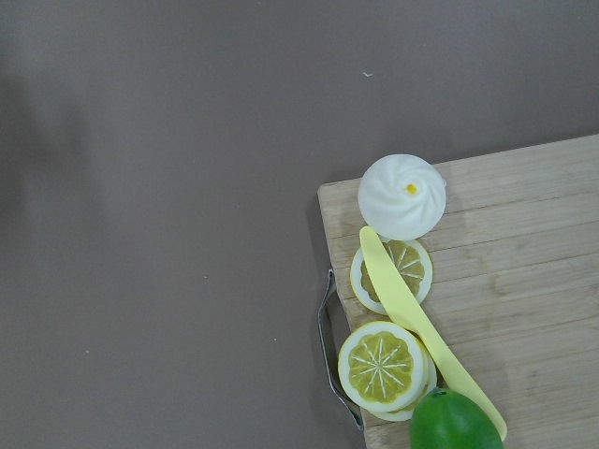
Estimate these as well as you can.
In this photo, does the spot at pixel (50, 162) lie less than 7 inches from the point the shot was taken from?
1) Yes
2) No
2
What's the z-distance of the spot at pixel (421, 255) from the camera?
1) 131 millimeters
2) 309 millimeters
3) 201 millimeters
2
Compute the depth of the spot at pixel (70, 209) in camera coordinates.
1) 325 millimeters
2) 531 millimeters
1
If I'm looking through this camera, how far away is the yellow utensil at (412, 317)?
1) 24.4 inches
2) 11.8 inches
2
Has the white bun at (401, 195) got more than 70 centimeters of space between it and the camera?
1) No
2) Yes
1
